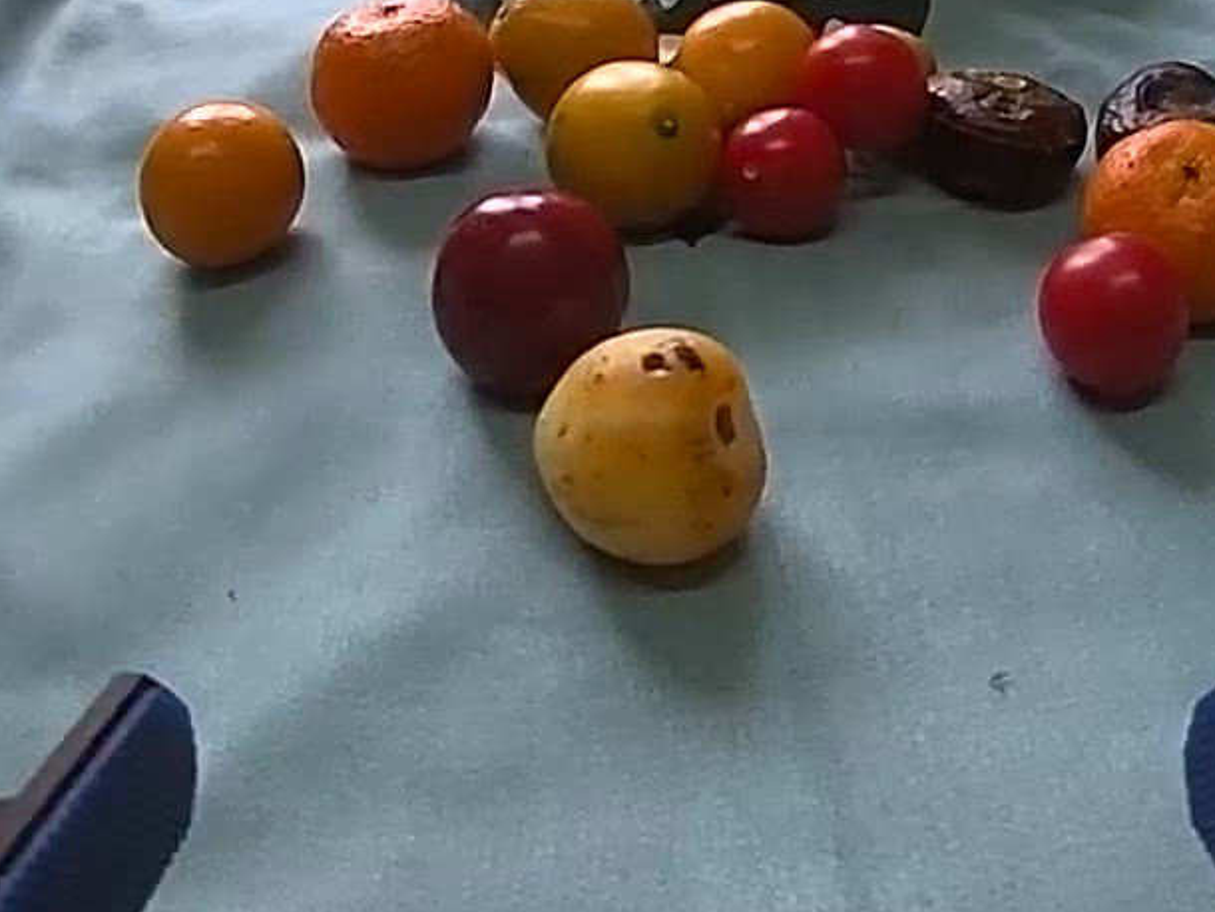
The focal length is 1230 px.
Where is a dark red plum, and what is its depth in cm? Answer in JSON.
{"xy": [528, 291], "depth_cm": 22.4}
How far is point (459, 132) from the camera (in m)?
0.290
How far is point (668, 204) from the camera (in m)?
0.264
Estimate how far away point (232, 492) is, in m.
0.218
